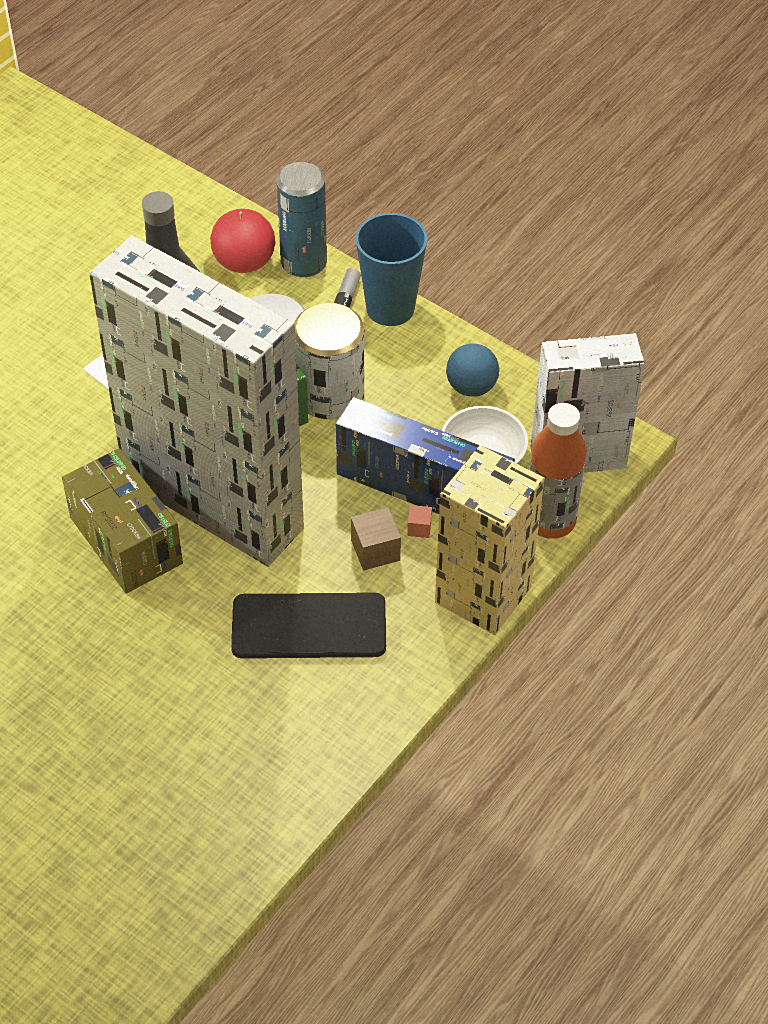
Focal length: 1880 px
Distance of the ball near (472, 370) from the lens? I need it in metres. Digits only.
1.99

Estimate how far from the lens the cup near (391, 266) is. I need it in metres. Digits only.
2.00

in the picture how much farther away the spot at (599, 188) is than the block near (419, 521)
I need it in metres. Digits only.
1.61

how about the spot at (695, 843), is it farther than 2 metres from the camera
Yes.

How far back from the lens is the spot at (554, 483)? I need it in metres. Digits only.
1.84

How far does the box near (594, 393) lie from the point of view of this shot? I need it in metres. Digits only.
1.87

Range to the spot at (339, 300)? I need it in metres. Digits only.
2.09

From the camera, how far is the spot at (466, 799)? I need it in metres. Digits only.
2.74

